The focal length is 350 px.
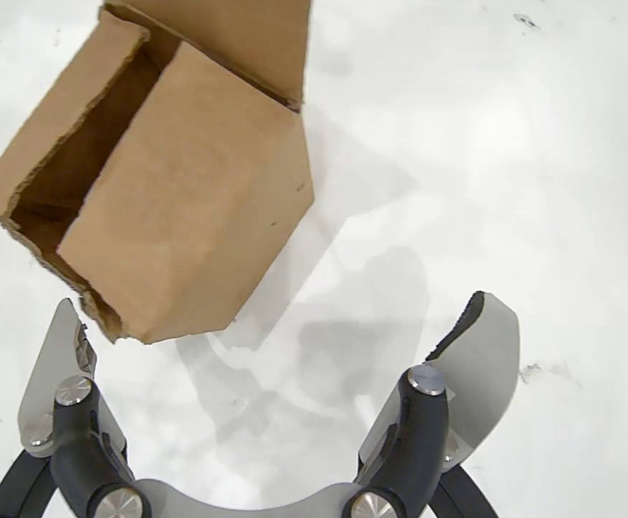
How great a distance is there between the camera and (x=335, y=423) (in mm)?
159

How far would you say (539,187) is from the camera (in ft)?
0.547

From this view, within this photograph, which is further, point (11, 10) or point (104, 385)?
point (11, 10)

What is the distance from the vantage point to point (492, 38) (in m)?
0.177

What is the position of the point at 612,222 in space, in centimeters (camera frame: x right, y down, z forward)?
(12.8, -1.5, 16.2)

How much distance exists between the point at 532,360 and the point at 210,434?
0.503 feet

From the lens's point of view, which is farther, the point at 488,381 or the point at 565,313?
the point at 565,313

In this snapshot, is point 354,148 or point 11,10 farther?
point 11,10

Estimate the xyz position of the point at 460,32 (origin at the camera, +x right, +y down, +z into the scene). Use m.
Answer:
(0.069, -0.108, 0.179)

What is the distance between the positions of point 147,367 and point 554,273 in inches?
7.85

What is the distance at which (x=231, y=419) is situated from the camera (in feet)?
0.535

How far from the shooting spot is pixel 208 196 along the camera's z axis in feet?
0.310

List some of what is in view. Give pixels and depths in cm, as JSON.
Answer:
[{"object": "carton", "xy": [180, 197], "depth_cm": 9.4}]

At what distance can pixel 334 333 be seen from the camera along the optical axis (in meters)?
0.165

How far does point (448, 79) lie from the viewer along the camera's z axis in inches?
6.95

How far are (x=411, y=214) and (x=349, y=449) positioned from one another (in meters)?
0.113

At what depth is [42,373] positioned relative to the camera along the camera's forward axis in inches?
3.14

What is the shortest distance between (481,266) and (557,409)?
0.068 meters
